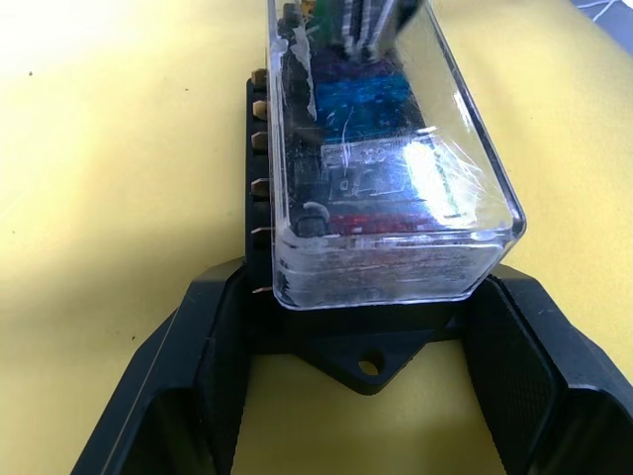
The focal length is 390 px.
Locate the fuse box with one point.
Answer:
[268,213]

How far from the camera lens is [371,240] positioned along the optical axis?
6.2 cm

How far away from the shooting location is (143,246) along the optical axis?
0.11 meters

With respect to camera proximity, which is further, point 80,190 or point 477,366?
point 80,190

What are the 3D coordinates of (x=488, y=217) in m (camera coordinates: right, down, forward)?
(0.029, -0.003, 0.065)

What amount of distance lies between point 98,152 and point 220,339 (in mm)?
94

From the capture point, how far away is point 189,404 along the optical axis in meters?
0.06

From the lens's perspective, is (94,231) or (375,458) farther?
(94,231)

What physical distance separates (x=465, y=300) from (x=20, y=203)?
0.417 feet

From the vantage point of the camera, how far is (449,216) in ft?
0.21

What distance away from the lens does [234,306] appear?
0.07 metres

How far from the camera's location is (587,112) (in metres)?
0.13

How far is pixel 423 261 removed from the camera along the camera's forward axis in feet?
0.22

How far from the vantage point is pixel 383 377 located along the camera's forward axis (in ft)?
0.26

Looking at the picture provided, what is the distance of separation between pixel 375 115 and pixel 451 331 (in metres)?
0.05

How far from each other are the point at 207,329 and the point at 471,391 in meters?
0.06

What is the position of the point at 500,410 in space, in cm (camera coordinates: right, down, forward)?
(3.4, 3.3, 7.1)

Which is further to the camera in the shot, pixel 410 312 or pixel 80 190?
pixel 80 190
